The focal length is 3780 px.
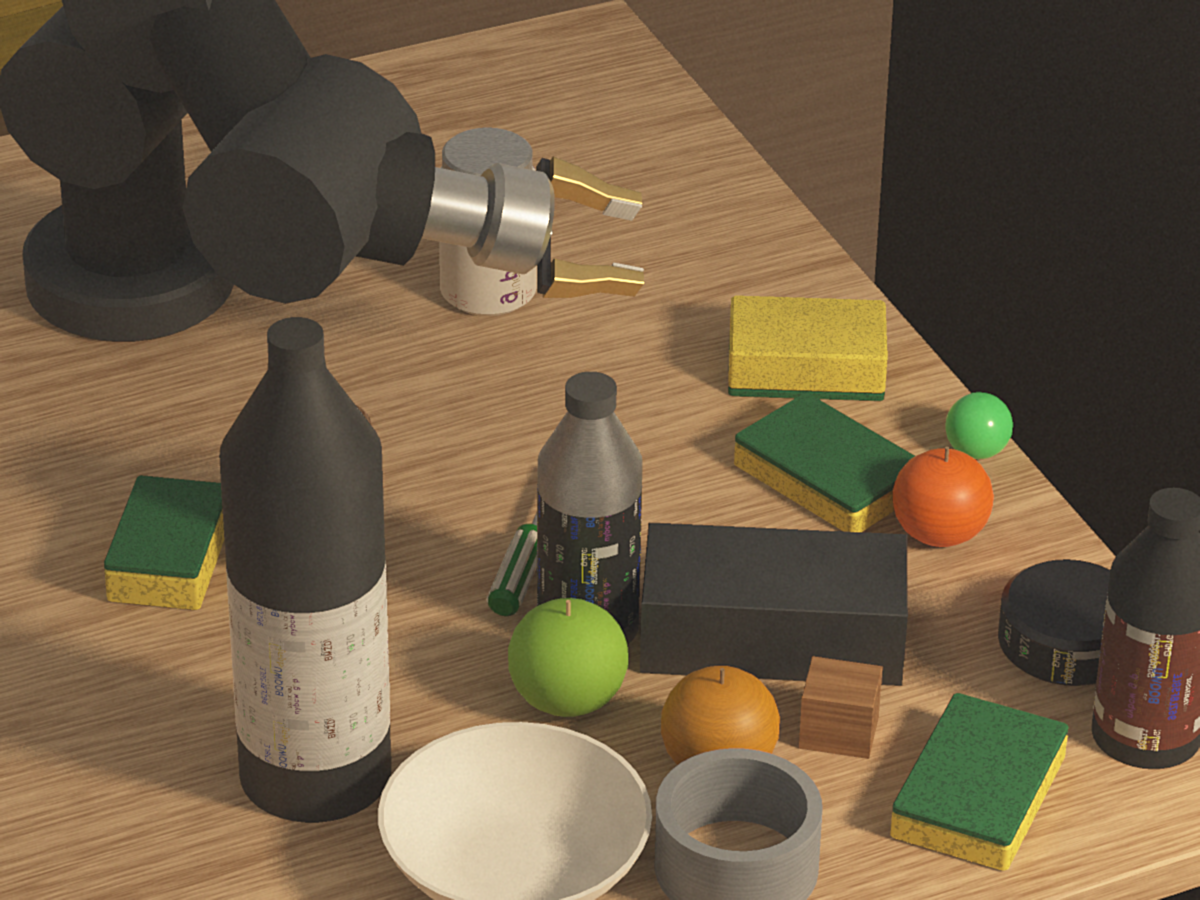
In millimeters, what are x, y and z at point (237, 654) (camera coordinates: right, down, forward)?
(-202, 114, 2104)

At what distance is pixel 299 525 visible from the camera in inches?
79.52

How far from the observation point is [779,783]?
2127mm

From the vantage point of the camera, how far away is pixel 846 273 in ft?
8.510

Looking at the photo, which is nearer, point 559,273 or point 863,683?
point 863,683

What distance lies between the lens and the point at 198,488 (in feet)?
7.691

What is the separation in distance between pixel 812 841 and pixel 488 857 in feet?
0.607

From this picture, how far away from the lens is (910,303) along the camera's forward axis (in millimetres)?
3123

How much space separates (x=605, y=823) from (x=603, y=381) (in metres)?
0.257

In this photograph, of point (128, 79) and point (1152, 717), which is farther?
point (128, 79)

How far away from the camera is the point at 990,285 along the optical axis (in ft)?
9.767

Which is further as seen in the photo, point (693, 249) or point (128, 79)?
point (693, 249)

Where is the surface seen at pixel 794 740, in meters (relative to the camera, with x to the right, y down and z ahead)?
(0.114, 0.170, 2.211)

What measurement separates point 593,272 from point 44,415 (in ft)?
1.255

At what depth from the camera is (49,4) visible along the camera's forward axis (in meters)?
4.051

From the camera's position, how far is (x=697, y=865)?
2.071m

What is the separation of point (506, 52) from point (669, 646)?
718mm
